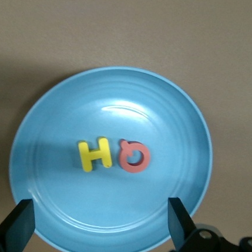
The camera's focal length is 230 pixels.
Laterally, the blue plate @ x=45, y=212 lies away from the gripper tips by 6.0 cm left.
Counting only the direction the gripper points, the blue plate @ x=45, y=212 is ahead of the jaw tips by 5.8 cm.
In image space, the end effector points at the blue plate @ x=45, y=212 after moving down.
